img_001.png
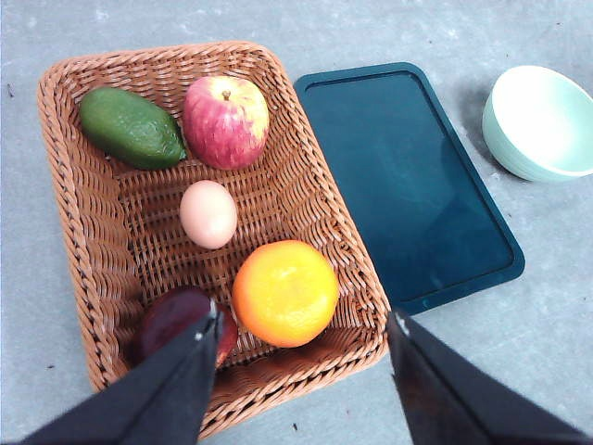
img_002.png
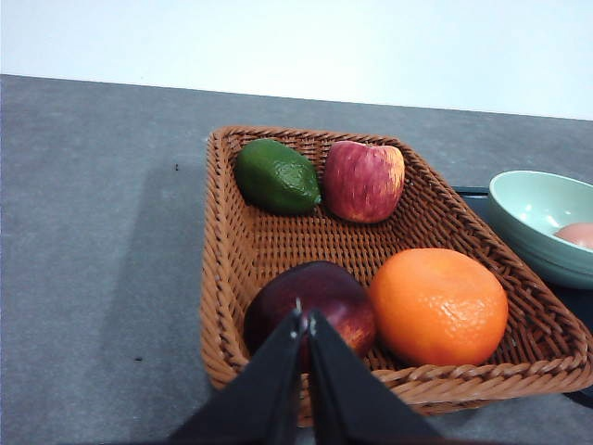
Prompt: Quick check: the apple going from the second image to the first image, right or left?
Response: Left.

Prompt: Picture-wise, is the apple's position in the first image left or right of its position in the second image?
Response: Left.

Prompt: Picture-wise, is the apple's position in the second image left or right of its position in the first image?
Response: Right.

